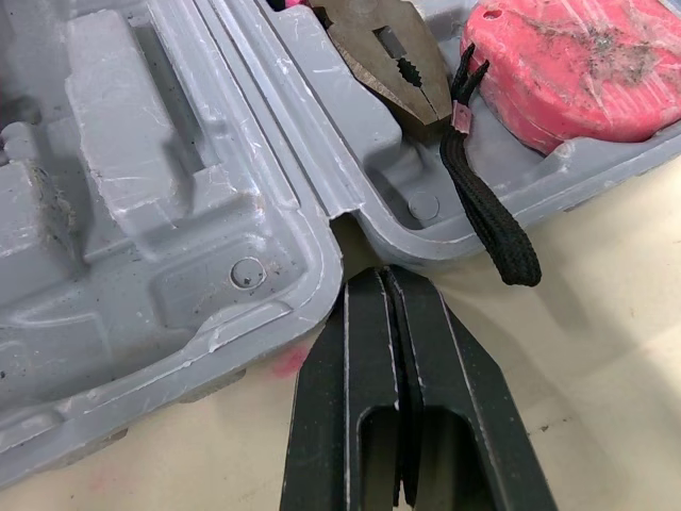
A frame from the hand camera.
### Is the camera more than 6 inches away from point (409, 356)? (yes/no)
No

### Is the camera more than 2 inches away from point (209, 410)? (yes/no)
Yes

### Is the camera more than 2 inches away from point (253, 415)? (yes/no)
Yes

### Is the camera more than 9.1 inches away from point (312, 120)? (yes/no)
No

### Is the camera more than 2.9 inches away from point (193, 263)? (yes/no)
Yes

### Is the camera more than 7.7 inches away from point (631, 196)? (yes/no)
No

